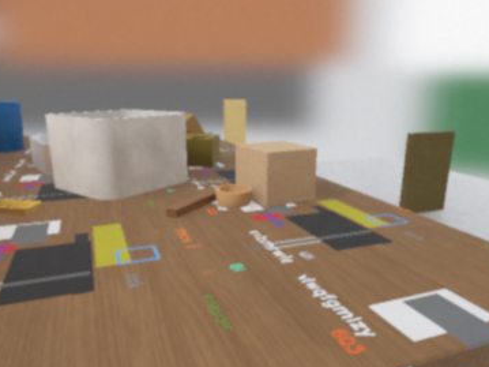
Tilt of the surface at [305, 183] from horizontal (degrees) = 90
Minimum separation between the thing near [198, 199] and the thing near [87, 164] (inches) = 4.1
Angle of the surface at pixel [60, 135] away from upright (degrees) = 0
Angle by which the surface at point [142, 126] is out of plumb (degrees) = 0
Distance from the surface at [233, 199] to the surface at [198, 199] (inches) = 2.1
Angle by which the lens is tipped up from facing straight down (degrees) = 77
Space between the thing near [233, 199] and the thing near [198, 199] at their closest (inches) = 0.3
